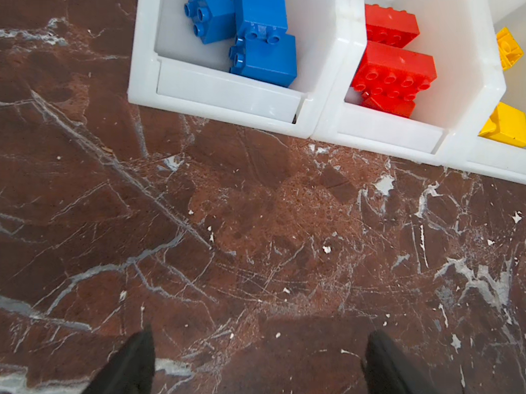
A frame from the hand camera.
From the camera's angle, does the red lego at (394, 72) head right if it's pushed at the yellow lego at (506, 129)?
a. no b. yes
b
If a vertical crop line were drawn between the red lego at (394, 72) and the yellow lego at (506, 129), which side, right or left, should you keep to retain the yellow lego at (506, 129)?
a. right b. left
a
